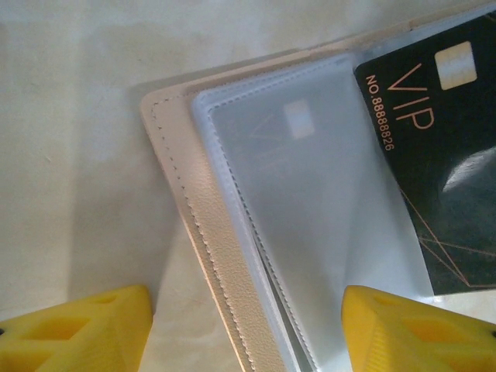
1. How far does the TCP still need to travel forward to reach the level of the protruding VIP card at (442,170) in centimeters? No need to be exact.
2cm.
2. Alignment to the protruding VIP card, two components please: lateral and vertical. [centimeters] No need to be exact.
Right 6cm, up 3cm.
